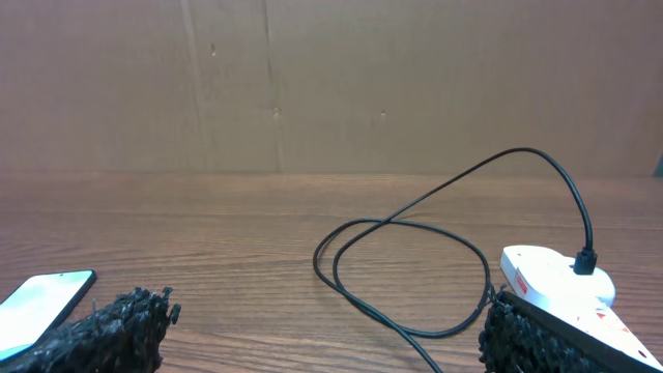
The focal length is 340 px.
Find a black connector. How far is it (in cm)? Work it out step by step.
Pixel: (585, 258)
Opposite edges: (582, 274), (588, 249)
Size in the image = √((588 − 582)² + (274 − 249)²) = 26 px
Actual size ≈ 2.3 cm
Distance from the camera = focal length × actual size ÷ size in the image = 340 × 2.3 ÷ 26 = 30.1 cm
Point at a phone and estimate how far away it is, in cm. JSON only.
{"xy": [39, 305], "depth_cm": 33.1}
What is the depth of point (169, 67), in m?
0.571
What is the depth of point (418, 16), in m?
0.499
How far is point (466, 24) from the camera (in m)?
0.497
